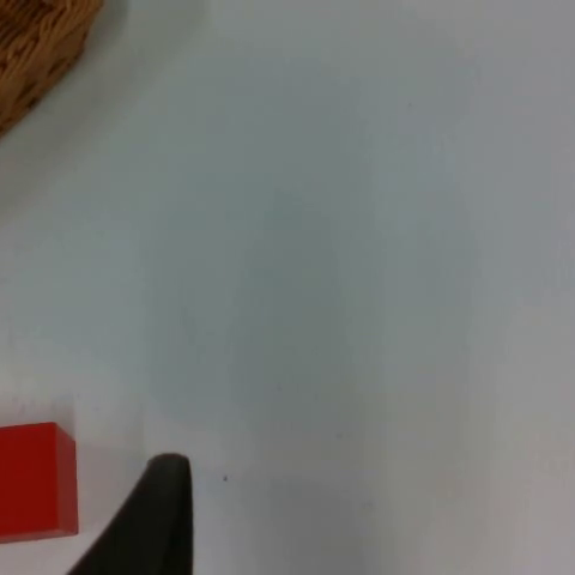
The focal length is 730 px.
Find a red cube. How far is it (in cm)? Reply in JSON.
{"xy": [11, 476], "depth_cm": 32.6}
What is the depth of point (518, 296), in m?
0.41
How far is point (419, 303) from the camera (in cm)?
40.9
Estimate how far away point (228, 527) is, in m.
0.36
